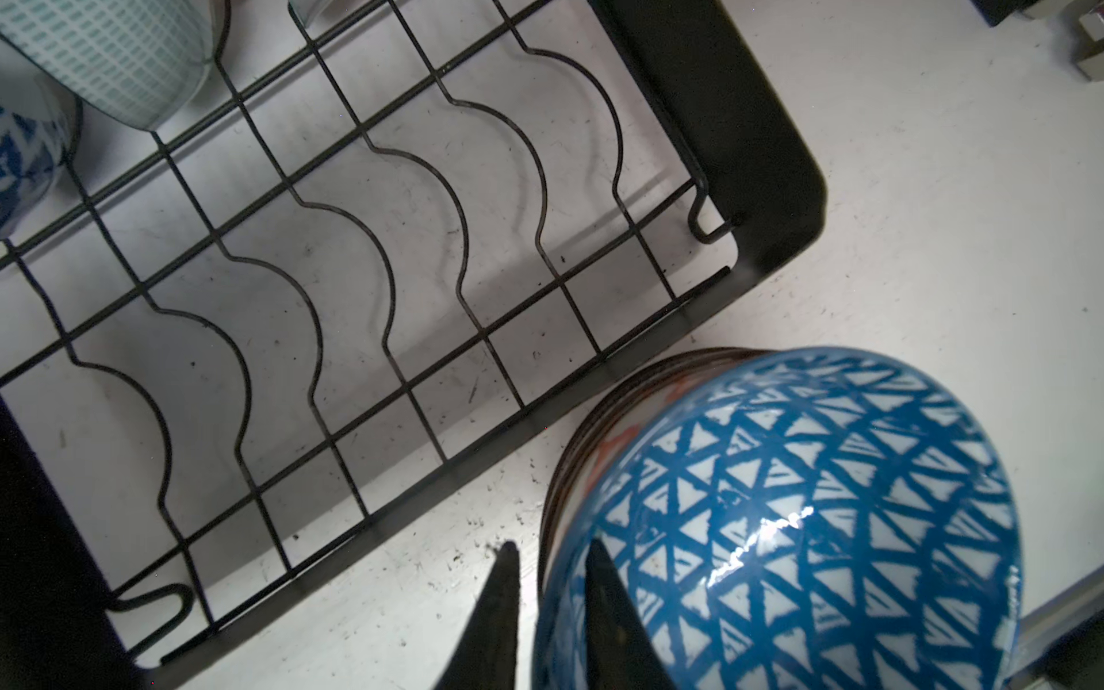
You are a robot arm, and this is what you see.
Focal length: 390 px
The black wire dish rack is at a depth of 17 cm.
